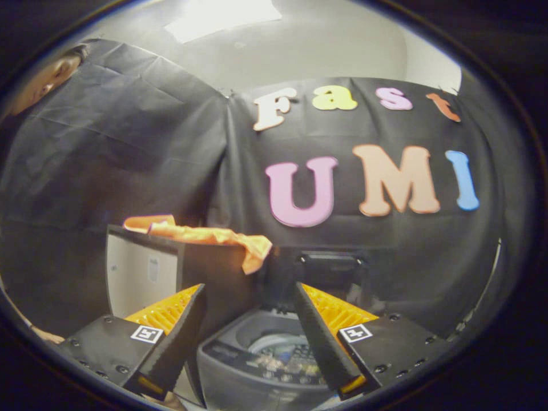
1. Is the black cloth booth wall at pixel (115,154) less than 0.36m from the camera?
No
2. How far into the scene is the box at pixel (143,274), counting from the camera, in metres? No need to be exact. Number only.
0.26
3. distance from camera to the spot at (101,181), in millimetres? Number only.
440
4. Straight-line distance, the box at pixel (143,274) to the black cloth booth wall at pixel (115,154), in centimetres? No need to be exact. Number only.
56
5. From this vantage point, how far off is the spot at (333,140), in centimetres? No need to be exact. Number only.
70
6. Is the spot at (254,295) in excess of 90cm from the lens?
No
